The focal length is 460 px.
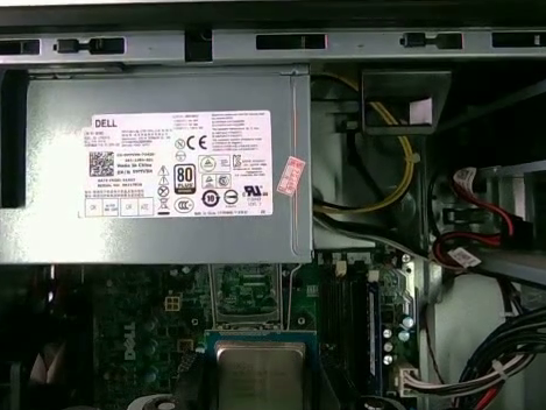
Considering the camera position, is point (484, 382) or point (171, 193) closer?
point (171, 193)

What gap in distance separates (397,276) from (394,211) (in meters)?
0.047

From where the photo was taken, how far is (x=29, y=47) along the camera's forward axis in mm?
172

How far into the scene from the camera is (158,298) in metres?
0.325

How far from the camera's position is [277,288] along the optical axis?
329 mm

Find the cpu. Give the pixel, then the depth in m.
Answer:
(260, 387), 0.154 m

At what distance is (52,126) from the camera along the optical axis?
181 millimetres

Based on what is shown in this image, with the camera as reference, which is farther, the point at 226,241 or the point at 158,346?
the point at 158,346

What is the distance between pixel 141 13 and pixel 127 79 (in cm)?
2.7

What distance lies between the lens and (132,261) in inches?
7.24

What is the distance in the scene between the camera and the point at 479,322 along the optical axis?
1.154 feet

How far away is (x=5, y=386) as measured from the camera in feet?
0.594

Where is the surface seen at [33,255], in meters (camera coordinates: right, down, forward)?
(-0.098, 0.021, 0.181)

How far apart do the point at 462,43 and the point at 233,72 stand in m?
0.091

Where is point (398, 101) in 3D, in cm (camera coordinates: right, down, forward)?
(5.2, -4.3, 19.7)

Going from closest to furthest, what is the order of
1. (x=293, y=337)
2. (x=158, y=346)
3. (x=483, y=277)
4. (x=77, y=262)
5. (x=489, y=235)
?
(x=293, y=337)
(x=77, y=262)
(x=489, y=235)
(x=158, y=346)
(x=483, y=277)

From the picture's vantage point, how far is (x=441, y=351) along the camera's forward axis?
34.9 cm

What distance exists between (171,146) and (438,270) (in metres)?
0.235
